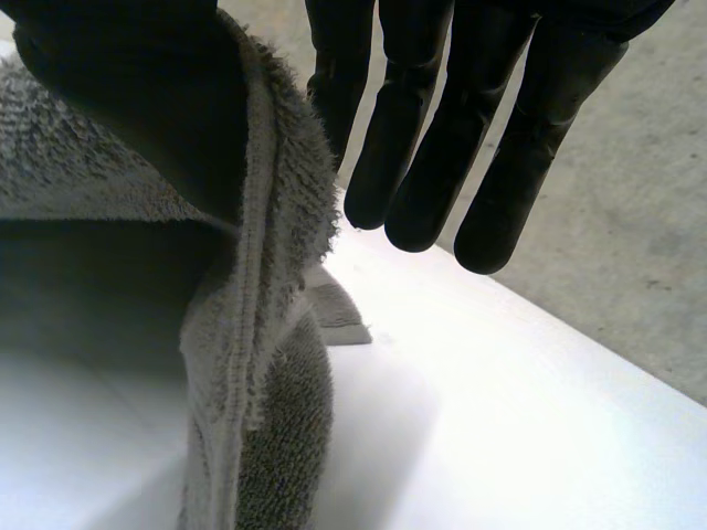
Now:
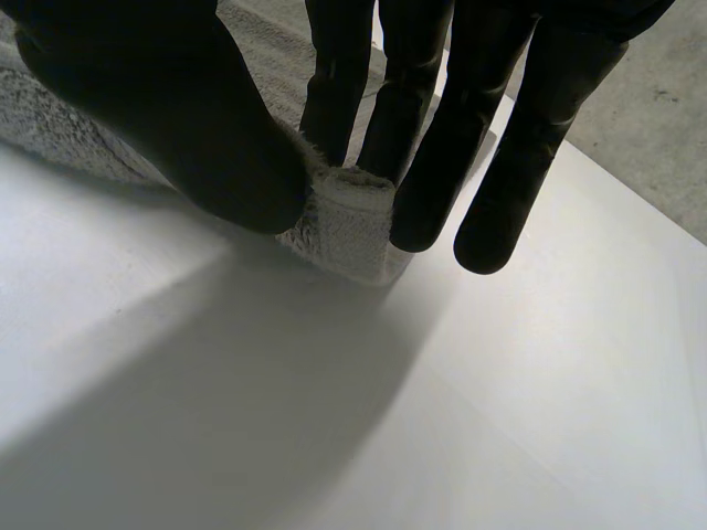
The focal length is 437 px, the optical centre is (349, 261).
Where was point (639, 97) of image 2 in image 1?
[633, 286]
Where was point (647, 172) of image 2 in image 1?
[659, 355]
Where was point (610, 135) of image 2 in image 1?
[613, 320]
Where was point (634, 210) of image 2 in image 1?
[663, 403]
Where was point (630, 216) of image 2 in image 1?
[665, 417]
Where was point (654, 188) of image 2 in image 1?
[670, 370]
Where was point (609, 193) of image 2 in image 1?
[634, 389]
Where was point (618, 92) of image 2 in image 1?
[611, 282]
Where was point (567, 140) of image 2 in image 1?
[572, 327]
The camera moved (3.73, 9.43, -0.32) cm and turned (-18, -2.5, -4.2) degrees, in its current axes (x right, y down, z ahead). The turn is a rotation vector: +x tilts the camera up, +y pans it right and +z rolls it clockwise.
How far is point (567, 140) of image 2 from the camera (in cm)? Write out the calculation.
Same point in image 1: (572, 327)
Lens distortion: small
Corrected for the turn = (572, 327) rotated by (18, 2.5, 4.2) degrees = (595, 206)
Parallax in y = 206 - 140 = 66 px
Pixels from centre = 206 - 261 = -55 px
Depth = (focal length * move down - pixels from centre * move ahead) / parallax = (437 * 9.43 - (-55) * (-0.32)) / 66 = (4120.91 - 17.6) / 66 = 4103.31 / 66 = 62.2 cm
